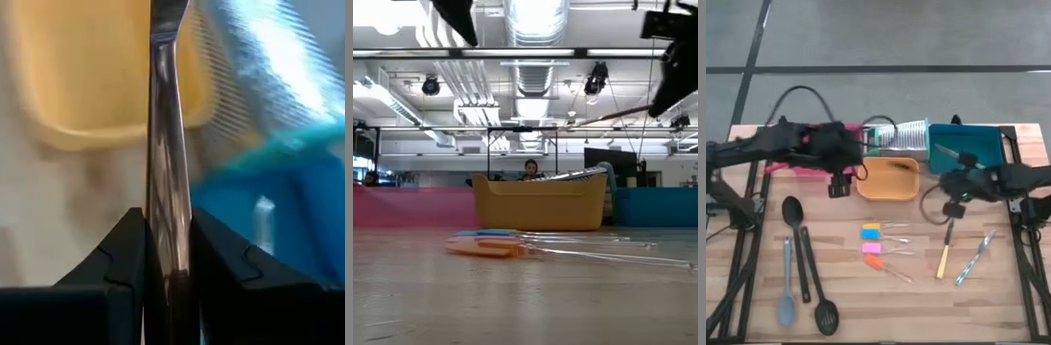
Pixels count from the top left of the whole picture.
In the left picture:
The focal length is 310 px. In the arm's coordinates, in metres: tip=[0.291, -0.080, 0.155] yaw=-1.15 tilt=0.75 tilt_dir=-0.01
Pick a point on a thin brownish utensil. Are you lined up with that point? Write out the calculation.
Thin brownish utensil: at (167, 114)
Going straight down, the gripper lands at: (80, 249)
Offset right in the picture ~ -0.007 m, ignoring height (the point only appears right of the landing spot because of the viewpoint)
Offset up in the picture ~ 0.034 m
Picture right, in the arm's axes = (cos(yaw), sin(yaw)) = (cos(-1.15), sin(-1.15)) = (0.408, -0.913)
Picture up, in the arm's axes = (-sin(yaw), cos(yaw)) = (0.913, 0.408)
Move = offset right * picture right + offset up * picture up = -0.007 * (0.408, -0.913) + 0.034 * (0.913, 0.408) = (0.028, 0.020) m
Goal = tip + move = (0.291, -0.080) + (0.028, 0.020) = (0.319, -0.060) m
Distance to move = sqrt(0.028**2 + 0.020**2) = 0.034 m
Lined up (within 0.02 m)? 0.034 >= 0.02, so no
